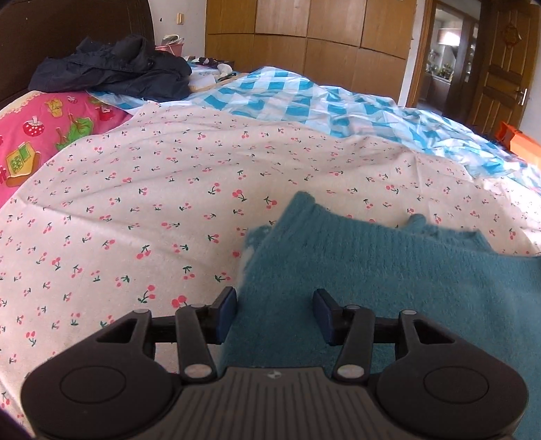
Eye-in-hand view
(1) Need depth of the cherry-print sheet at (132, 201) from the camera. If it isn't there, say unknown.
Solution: 0.27 m
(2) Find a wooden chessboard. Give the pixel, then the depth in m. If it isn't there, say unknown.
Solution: unknown
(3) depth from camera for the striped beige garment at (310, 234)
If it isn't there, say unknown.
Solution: unknown
